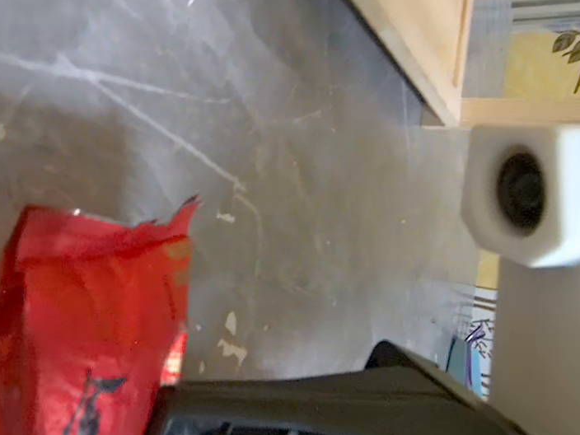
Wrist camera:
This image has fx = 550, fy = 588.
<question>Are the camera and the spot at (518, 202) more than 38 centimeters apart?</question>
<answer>no</answer>
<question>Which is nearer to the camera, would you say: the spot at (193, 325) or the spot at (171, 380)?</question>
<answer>spot at (171, 380)</answer>
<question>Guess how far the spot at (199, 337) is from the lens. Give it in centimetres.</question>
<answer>19.0</answer>
